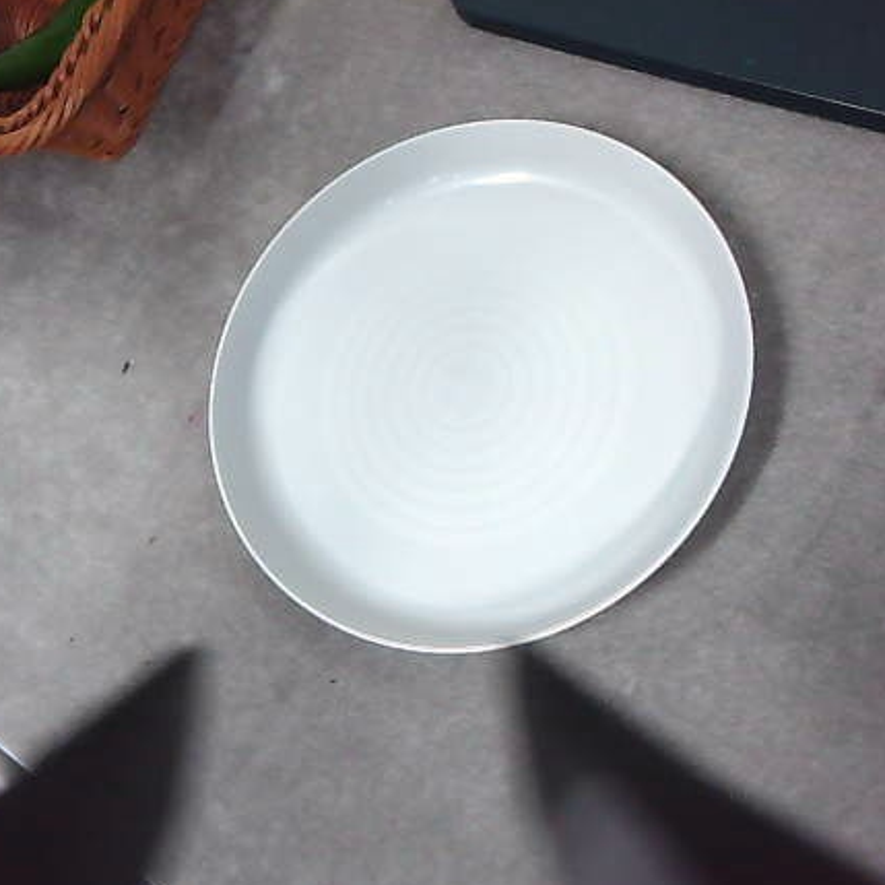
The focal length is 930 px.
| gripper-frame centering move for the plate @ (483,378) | 45 mm to the right, 21 mm down. |
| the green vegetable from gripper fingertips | 354 mm. |
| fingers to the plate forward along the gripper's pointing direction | 203 mm. |
